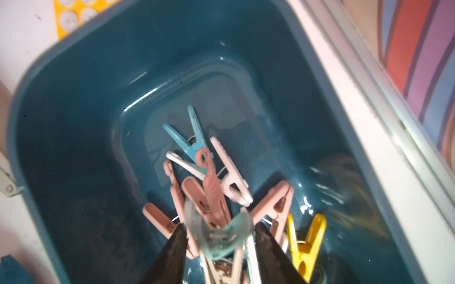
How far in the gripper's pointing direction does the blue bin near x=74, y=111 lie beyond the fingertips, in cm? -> 4.5
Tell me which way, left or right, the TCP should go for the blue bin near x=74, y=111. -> left
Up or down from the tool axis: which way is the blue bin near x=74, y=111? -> up
